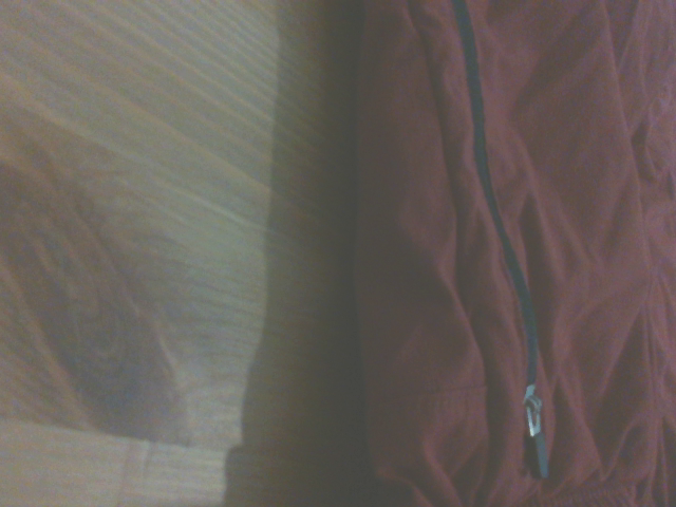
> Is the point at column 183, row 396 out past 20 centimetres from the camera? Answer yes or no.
no
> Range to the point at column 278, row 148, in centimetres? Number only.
14.5
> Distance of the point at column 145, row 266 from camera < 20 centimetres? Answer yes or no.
yes
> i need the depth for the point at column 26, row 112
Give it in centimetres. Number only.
10.4
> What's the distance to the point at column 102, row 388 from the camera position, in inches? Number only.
4.2
